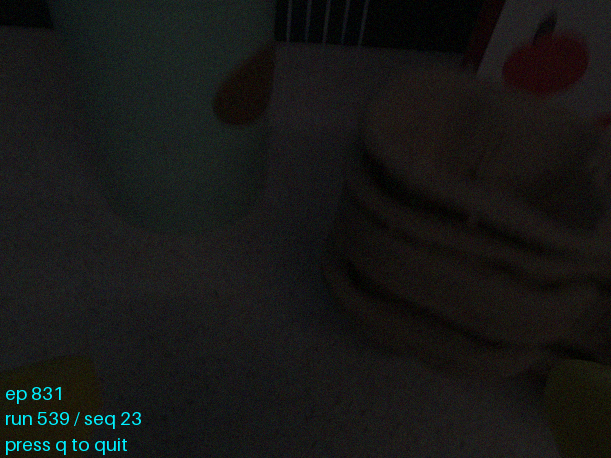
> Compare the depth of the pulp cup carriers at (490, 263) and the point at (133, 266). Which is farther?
The point at (133, 266)
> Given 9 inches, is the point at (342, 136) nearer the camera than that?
No
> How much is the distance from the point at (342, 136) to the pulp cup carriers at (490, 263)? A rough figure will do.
About 9 inches
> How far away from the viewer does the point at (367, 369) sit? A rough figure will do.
About 9 inches
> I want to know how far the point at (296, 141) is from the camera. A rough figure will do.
About 13 inches
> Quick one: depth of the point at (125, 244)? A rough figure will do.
About 10 inches
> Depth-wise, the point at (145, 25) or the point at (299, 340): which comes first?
The point at (145, 25)
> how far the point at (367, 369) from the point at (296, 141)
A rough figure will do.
About 7 inches
